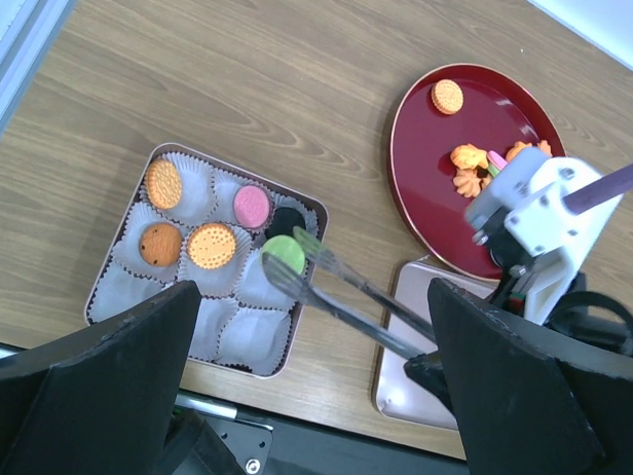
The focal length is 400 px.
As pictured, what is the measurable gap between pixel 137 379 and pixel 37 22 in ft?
1.572

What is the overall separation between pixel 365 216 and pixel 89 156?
0.297 meters

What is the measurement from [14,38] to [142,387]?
1.539 ft

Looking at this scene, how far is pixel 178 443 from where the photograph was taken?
266 millimetres

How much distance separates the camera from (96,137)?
39.3 centimetres

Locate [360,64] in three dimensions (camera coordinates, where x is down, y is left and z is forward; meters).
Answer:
(-0.221, -0.056, 0.513)

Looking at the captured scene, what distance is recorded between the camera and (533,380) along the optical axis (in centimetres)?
7.7

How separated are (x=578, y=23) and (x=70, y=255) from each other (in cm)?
81.8

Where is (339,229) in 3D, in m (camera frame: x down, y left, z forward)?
(-0.009, -0.027, 0.464)

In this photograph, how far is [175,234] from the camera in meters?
0.391

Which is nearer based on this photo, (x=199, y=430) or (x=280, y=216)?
(x=199, y=430)

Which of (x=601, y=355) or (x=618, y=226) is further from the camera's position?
(x=618, y=226)

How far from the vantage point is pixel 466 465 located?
0.469 metres

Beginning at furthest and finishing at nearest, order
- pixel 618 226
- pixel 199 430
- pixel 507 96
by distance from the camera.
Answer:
pixel 618 226, pixel 507 96, pixel 199 430

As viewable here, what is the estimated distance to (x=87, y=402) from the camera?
78 millimetres

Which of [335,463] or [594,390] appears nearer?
[594,390]

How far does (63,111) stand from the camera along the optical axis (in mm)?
387

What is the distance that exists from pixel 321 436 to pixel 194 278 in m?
0.211

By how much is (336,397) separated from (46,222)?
33.4 cm

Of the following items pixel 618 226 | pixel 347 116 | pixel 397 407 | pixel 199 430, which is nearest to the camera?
pixel 199 430

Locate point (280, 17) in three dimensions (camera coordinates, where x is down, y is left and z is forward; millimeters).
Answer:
(-265, 44, 485)

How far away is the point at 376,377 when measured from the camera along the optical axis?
0.448 m

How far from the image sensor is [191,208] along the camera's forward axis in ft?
1.345
